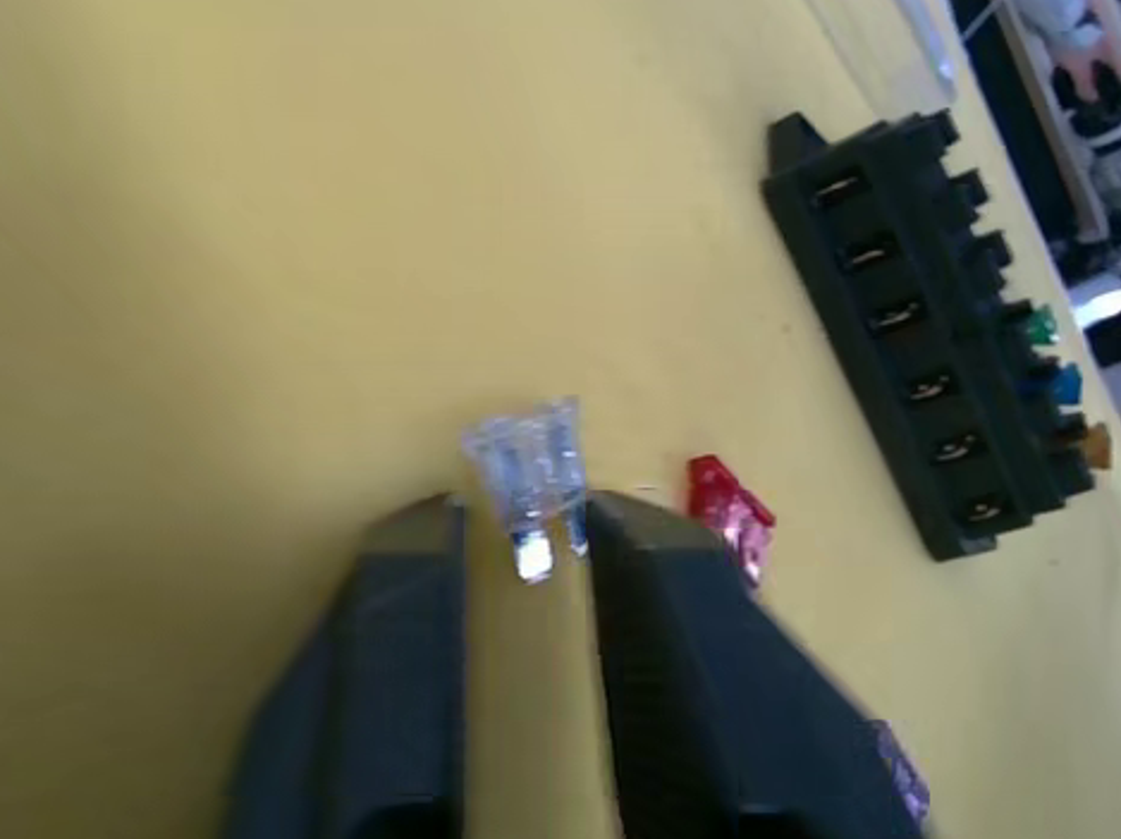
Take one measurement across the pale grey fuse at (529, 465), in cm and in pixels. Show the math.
Actual size ≈ 1.7 cm
Opposite edges: (516, 414), (554, 560)
Apparent size = sqrt((554 - 516)^2 + (560 - 414)^2) = 151 px
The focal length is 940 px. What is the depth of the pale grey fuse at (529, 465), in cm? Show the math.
Depth = focal length * actual size / apparent size = 940 * 1.7 / 151 = 10.6 cm
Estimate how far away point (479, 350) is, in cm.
11.4
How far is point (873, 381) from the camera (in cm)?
20.0
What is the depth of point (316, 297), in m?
0.098
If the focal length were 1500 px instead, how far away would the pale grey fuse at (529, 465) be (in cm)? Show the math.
Depth = focal length * actual size / apparent size = 1500 * 1.7 / 151 = 16.9 cm
